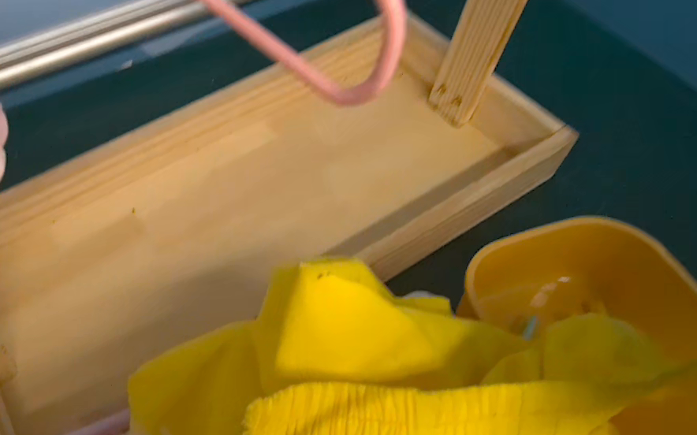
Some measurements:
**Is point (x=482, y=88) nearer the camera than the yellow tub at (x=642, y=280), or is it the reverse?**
the yellow tub at (x=642, y=280)

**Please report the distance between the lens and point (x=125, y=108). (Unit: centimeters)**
55.1 centimeters

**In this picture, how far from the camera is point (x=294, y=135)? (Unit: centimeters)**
56.6 centimeters

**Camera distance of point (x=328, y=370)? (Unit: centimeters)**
26.5 centimeters

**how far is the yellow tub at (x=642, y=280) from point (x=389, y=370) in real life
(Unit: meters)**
0.302 meters

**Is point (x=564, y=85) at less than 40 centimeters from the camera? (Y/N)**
N

